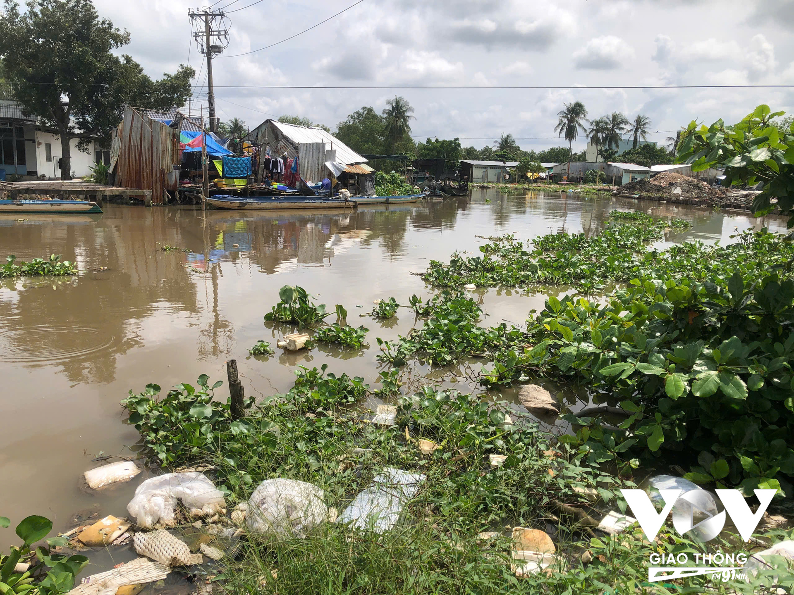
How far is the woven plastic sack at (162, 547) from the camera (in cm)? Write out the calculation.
Opposite edges: (134, 534), (190, 557)
Actual size ≈ 33.6 cm
Size in the image = √((190 - 134)² + (557 - 534)²) = 61 px
Focal length ≈ 510 px
Depth = focal length · actual size / size in the image = 510 · 33.6 / 61 = 280.9 cm
